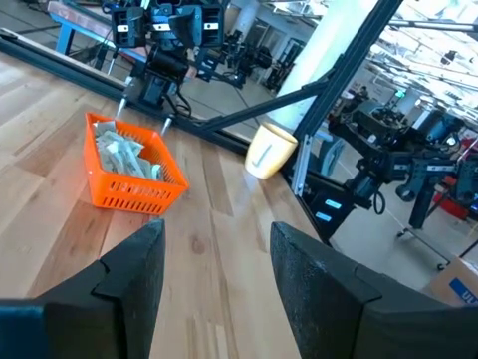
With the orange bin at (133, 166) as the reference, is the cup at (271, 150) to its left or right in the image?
right
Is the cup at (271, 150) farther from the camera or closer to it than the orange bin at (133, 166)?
farther
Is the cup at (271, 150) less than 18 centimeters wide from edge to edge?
yes
